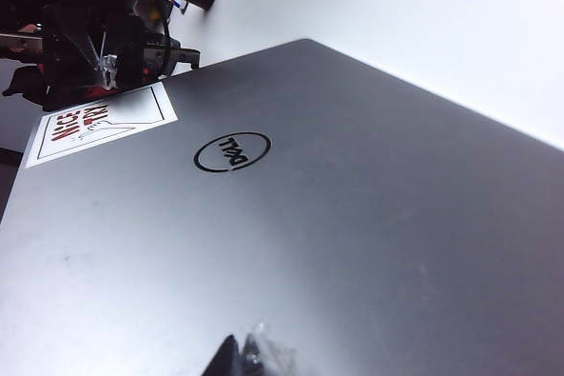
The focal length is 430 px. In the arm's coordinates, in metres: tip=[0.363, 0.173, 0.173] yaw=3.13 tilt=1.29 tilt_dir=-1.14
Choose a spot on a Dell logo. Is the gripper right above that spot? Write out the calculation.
Dell logo: at (231, 150)
Going straight down, the gripper lands at: (381, 353)
Gap right in the image ~ -0.094 m
Gap up in the image ~ 0.108 m
Image right, in the arm's axes = (cos(yaw), sin(yaw)) = (cos(3.13), sin(3.13)) = (-1.000, 0.012)
Image up, in the arm's axes = (-sin(yaw), cos(yaw)) = (-0.012, -1.000)
Move = gap right * image right + gap up * image up = -0.094 * (-1.000, 0.012) + 0.108 * (-0.012, -1.000) = (0.093, -0.109) m
Goal = tip + move = (0.363, 0.173) + (0.093, -0.109) = (0.456, 0.064) m
Length of the move = sqrt(0.093**2 + (-0.109)**2) = 0.143 m
Lined up (within 0.02 m)? 0.143 >= 0.02, so no
